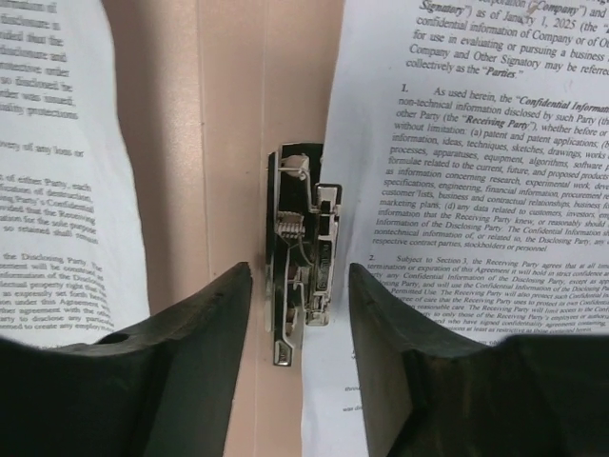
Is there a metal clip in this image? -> Yes
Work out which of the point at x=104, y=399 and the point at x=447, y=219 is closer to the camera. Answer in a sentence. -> The point at x=104, y=399 is closer to the camera.
